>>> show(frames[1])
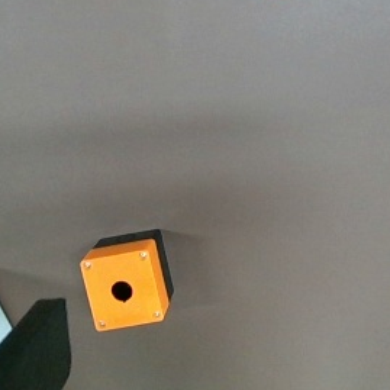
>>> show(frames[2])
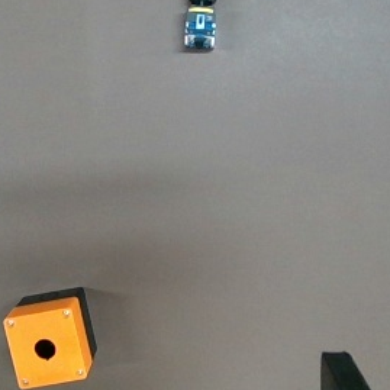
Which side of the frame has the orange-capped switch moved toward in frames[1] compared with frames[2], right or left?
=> right
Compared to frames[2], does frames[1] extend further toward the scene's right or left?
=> left
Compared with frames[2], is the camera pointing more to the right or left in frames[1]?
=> left
